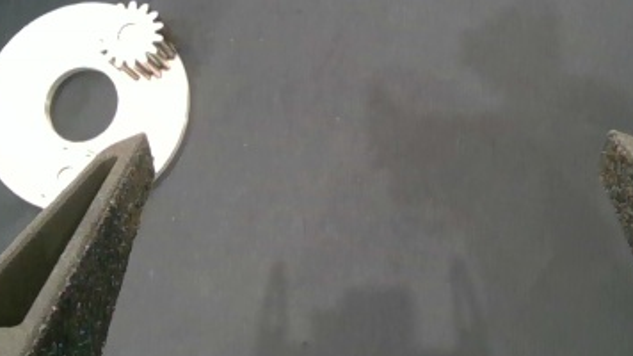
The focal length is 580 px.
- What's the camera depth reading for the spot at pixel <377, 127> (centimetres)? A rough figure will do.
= 36
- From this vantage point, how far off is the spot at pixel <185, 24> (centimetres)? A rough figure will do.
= 38
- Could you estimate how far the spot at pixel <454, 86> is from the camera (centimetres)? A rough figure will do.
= 36
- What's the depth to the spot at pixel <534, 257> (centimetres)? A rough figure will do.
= 34
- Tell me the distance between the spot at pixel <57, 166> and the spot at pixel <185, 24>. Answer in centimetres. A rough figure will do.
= 12
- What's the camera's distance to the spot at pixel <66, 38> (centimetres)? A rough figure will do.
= 38
